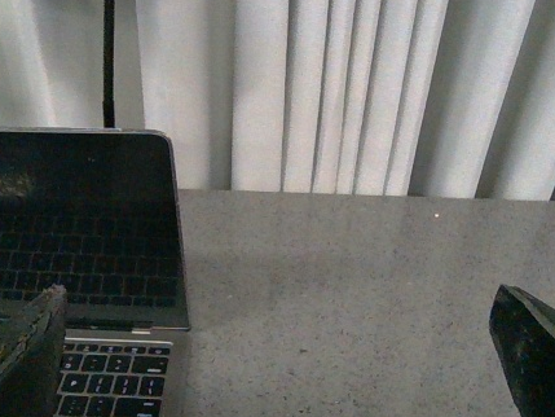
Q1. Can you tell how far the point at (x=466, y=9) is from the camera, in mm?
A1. approximately 539 mm

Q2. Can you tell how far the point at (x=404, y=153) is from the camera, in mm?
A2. approximately 603 mm

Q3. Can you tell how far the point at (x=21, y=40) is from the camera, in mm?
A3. approximately 545 mm

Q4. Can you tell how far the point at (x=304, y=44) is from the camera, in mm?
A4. approximately 517 mm

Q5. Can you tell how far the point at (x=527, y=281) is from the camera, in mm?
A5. approximately 519 mm

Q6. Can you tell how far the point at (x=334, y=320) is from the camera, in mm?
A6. approximately 457 mm

